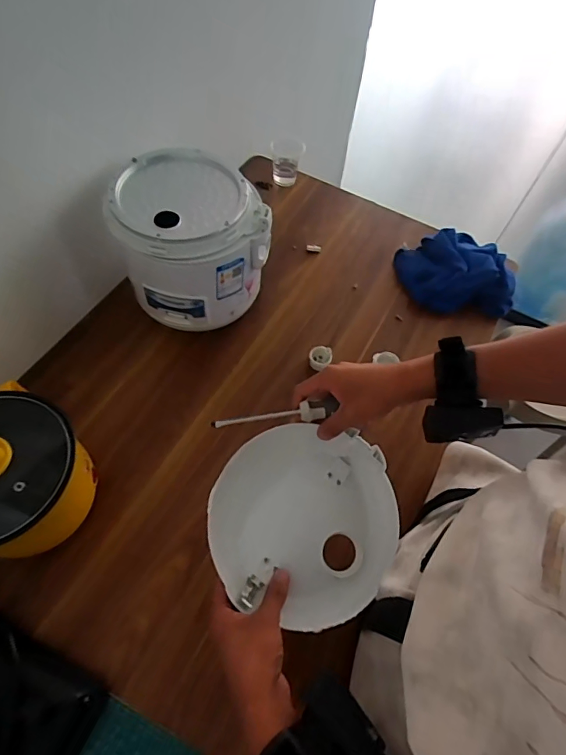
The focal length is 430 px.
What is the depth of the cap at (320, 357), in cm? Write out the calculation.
Edge pixels: (319, 345), (319, 371)
Real size ≈ 4.1 cm
Size in the image = 371 − 345 = 26 px
Distance = focal length × real size / size in the image = 430 × 4.1 / 26 = 67.8 cm
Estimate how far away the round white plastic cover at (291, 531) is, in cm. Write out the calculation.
Edge pixels: (302, 423), (302, 632)
Real size ≈ 23.4 cm
Size in the image = 632 − 423 = 209 px
Distance = focal length × real size / size in the image = 430 × 23.4 / 209 = 48.1 cm
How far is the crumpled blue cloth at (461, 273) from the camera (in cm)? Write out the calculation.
Edge pixels: (394, 273), (513, 273)
Real size ≈ 21.5 cm
Size in the image = 513 − 394 = 119 px
Distance = focal length × real size / size in the image = 430 × 21.5 / 119 = 77.7 cm
